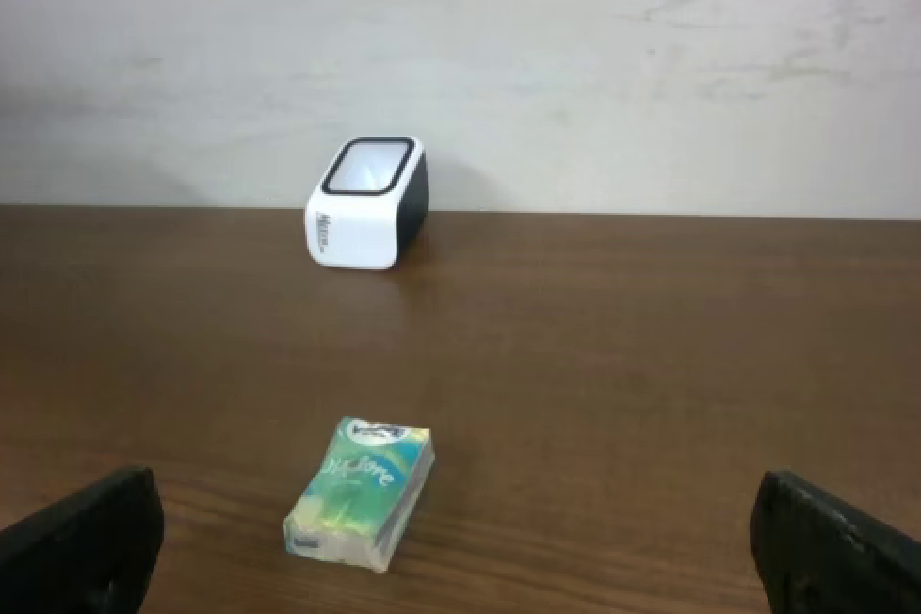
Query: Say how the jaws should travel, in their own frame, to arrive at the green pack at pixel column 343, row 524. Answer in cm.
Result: 5.1 to the left, 14.6 down, 13.2 forward
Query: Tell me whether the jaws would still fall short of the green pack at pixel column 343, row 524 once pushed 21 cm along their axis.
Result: no
